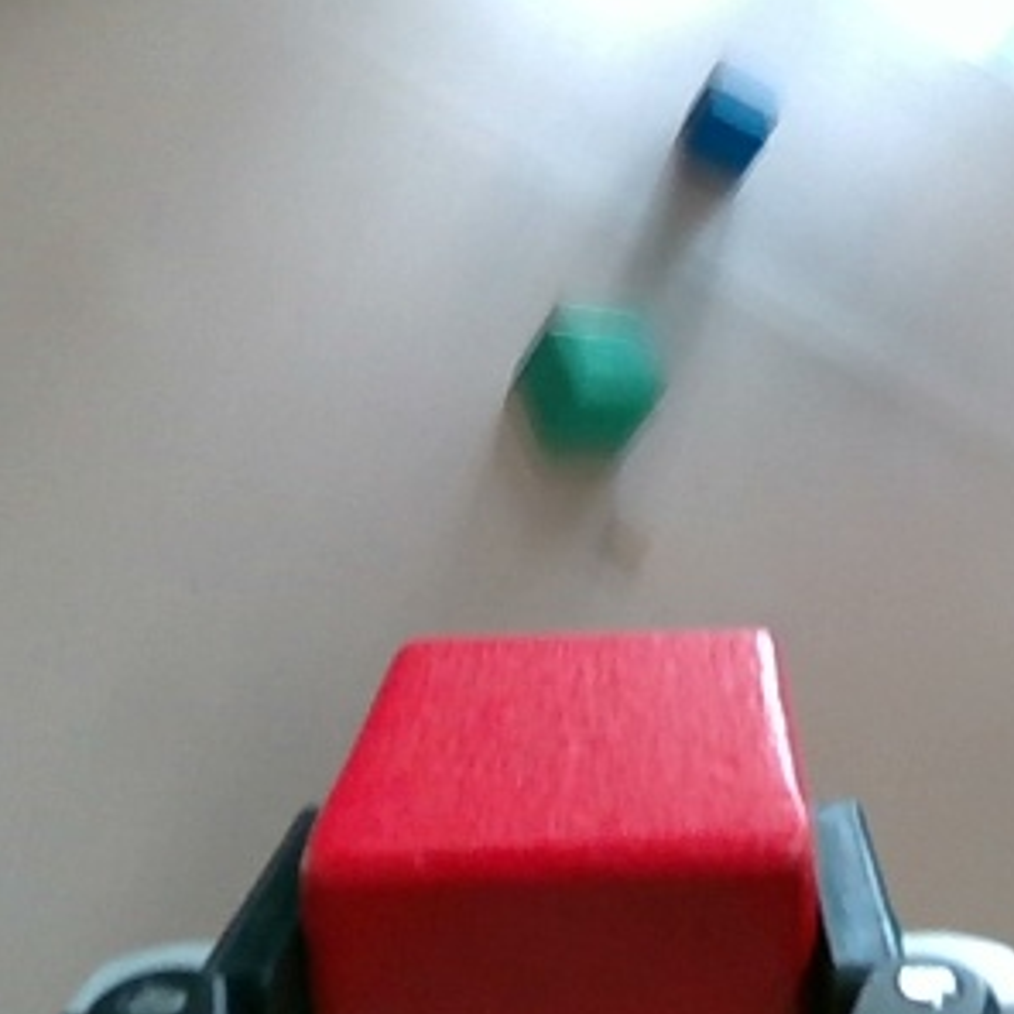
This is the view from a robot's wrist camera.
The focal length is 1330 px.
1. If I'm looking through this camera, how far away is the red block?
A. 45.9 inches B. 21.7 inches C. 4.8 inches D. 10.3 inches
C. 4.8 inches
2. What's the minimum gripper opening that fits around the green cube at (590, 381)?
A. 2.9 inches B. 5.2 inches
A. 2.9 inches
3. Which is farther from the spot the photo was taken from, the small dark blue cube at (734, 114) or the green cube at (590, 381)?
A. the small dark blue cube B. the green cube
A. the small dark blue cube
